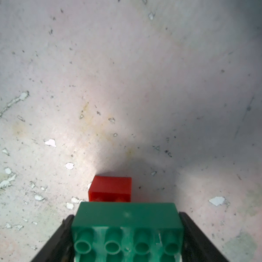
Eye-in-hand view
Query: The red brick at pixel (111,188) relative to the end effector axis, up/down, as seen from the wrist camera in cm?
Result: Up by 0.4 cm.
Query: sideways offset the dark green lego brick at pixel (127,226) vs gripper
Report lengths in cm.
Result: Right by 0.2 cm.
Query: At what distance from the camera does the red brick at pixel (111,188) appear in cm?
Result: 11.2 cm.
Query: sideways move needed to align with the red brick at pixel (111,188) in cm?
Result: Left by 1.0 cm.
